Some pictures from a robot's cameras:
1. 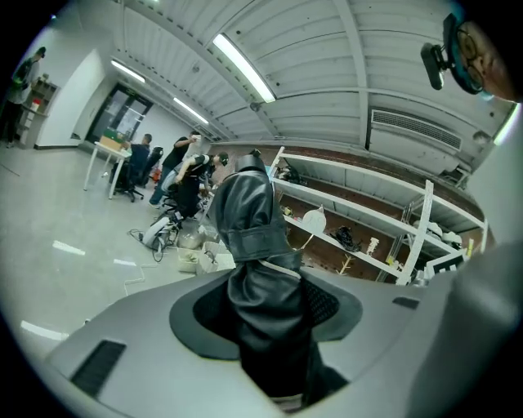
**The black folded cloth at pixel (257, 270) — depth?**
Approximately 0.10 m

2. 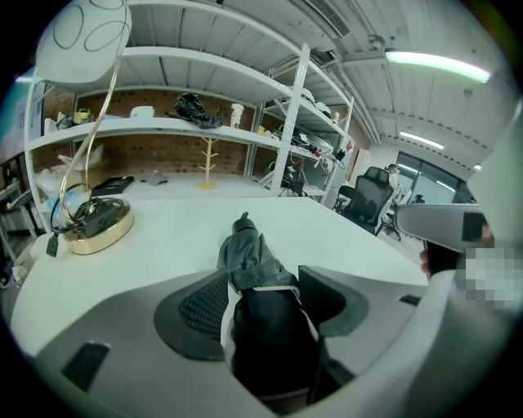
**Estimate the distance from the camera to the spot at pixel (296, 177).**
Approximately 1.28 m

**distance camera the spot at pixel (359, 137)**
Approximately 2.91 m

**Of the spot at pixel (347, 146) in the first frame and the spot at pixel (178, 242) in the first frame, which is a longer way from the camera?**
The spot at pixel (347, 146) in the first frame

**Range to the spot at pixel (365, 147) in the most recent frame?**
Approximately 3.44 m

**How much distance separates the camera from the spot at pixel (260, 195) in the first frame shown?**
Approximately 0.11 m

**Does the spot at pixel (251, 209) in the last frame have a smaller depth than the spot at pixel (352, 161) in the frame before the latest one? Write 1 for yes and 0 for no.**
1

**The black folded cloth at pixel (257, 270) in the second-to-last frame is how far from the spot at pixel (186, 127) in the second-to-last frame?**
Approximately 5.56 m

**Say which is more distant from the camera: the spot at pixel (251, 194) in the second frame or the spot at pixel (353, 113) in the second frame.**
The spot at pixel (353, 113) in the second frame

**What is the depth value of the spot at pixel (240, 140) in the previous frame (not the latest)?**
Approximately 3.66 m

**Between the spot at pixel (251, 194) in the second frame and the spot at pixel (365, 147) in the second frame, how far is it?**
Approximately 4.95 m

